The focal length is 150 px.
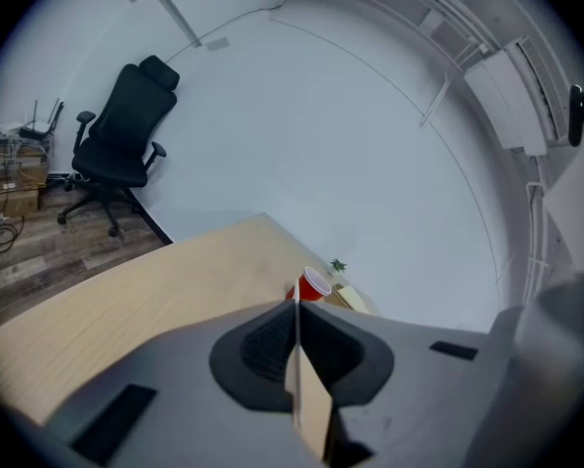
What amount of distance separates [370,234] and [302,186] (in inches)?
21.96

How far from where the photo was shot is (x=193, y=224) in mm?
972

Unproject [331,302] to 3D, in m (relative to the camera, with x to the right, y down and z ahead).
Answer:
(0.122, 0.214, 0.436)

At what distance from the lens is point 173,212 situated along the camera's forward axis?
37.79 inches

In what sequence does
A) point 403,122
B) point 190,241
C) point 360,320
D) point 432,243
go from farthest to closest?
point 432,243 > point 403,122 > point 190,241 > point 360,320

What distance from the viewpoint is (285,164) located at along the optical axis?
2.875 ft

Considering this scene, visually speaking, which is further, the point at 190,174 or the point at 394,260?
the point at 394,260

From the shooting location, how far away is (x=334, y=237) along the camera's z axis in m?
0.96

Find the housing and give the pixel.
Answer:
[172, 411]

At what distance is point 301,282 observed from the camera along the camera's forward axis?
294 millimetres

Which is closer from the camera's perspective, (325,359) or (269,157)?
(325,359)

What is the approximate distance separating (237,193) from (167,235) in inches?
28.07

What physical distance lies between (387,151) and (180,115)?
1567 mm

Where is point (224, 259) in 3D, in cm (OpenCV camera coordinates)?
(-12.9, 5.0, 27.2)

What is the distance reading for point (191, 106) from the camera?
2.558ft

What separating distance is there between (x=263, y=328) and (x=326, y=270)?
0.79m

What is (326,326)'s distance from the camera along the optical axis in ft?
0.25

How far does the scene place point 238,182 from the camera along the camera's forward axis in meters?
0.91
